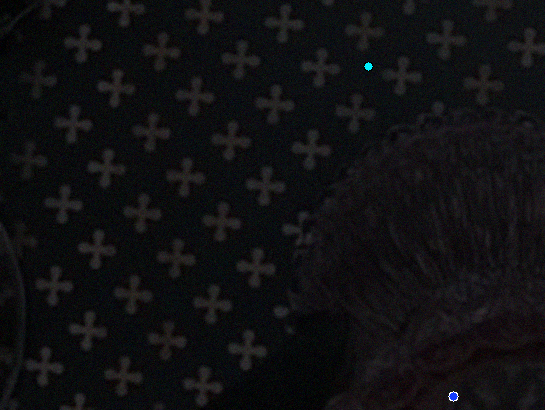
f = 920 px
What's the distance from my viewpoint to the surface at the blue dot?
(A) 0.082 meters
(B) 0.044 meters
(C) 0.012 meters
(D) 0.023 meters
A
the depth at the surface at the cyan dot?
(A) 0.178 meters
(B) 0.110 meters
A
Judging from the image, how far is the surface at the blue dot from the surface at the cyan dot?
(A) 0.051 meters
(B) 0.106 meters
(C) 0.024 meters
B
